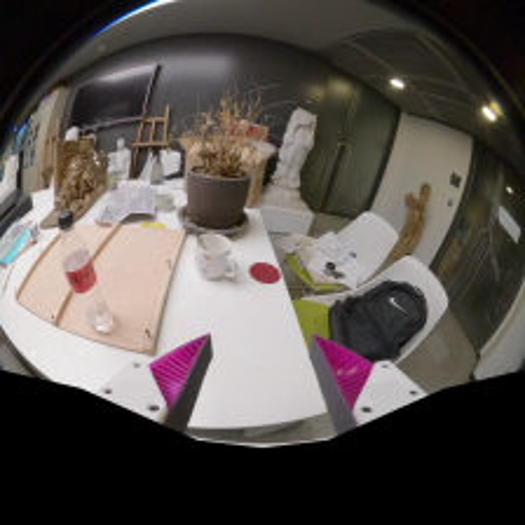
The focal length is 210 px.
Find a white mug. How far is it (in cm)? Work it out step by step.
Pixel: (214, 258)
Opposite edges: (195, 256), (230, 256)
Apparent size = 230 - 195 = 35 px
True size: about 8.4 cm
Depth = focal length * true size / apparent size = 210 * 8.4 / 35 = 50.4 cm
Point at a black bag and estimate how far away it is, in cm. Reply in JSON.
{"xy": [373, 324], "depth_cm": 71.0}
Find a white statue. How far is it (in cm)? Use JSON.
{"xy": [298, 141], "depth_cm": 200.2}
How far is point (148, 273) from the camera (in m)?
0.465
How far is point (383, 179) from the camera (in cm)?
325.9
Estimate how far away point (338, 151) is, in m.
2.803
